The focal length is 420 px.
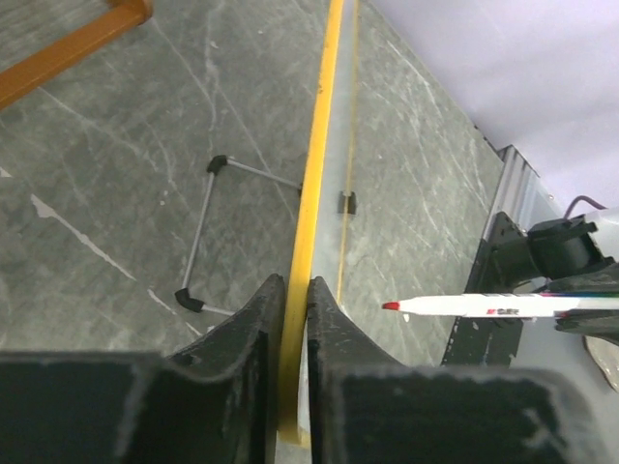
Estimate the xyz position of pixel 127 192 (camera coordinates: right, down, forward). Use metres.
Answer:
(-0.158, -0.034, 0.362)

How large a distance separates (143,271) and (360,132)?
1.126ft

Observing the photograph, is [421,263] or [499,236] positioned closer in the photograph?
[421,263]

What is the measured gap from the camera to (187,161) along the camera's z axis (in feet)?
1.327

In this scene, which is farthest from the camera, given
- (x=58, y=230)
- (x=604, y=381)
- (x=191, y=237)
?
(x=604, y=381)

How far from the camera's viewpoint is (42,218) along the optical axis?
1.046 feet

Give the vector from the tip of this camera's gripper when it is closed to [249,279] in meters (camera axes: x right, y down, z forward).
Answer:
(-0.053, 0.027, 0.251)

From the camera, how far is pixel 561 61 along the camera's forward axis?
666mm

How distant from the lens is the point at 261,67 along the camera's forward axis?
50.1 centimetres

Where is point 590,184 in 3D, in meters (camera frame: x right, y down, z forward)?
(0.536, -0.091, 0.783)

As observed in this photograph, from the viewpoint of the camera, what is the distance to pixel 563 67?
0.671 metres

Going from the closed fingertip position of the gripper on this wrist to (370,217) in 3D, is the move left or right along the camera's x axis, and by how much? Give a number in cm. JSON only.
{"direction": "right", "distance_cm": 8.1}

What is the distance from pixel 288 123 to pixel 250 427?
0.462 meters

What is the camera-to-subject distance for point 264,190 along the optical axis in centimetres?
44.4

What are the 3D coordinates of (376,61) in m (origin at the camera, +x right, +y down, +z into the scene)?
(0.104, -0.264, 0.644)

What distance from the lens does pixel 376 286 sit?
0.490 meters

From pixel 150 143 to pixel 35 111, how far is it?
0.301ft

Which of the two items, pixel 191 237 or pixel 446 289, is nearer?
pixel 191 237

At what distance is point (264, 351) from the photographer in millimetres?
81

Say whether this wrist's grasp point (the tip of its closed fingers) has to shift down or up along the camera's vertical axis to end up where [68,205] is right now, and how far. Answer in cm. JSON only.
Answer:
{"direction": "up", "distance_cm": 4.0}

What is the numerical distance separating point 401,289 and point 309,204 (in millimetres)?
390

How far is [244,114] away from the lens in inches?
18.20

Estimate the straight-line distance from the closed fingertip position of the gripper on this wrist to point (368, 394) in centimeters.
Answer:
11.7

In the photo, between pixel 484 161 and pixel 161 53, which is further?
pixel 484 161

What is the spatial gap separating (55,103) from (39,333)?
0.190 m

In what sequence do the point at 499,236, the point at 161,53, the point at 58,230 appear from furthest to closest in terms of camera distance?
the point at 499,236
the point at 161,53
the point at 58,230

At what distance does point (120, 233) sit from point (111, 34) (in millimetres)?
186
